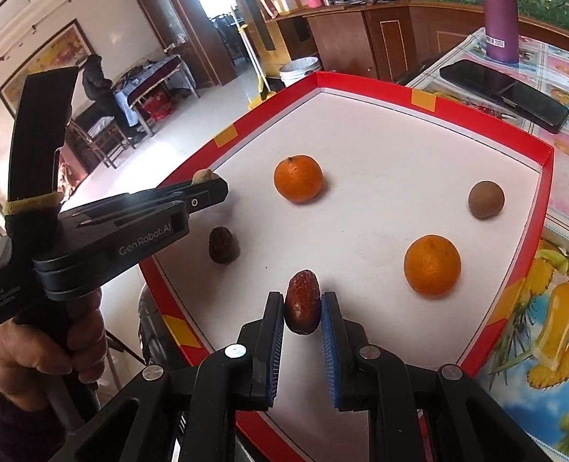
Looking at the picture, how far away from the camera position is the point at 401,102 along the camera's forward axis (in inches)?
8.68

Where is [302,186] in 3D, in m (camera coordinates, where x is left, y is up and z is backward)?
(-0.011, 0.029, -0.175)

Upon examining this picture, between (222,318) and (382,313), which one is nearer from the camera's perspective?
(382,313)

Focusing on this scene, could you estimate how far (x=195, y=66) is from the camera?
127.36 inches

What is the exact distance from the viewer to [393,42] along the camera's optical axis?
1.083m

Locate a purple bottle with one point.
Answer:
[497, 2]

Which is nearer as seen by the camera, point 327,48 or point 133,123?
point 327,48

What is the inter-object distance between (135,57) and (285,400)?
522.1 centimetres

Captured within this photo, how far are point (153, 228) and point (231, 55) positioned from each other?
4.207 metres

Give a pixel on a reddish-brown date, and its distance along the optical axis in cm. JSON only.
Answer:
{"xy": [302, 308], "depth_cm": 11.5}

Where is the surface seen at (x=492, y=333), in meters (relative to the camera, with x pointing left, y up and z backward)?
(-0.092, -0.046, -0.088)

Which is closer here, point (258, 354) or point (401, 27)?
point (258, 354)

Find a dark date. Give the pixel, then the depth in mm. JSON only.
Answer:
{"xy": [223, 245], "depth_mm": 177}

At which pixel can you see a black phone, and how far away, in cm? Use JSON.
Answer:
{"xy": [506, 95], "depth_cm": 19.6}

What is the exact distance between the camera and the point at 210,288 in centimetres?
17.9

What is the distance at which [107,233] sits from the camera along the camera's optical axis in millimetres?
97

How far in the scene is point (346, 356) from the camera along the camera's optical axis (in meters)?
0.078

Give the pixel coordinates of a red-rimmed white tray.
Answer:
(545, 165)

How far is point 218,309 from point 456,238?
15.7 centimetres

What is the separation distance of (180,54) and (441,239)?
14.220ft

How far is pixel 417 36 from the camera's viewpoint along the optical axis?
3.285ft

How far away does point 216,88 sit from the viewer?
127.87 inches
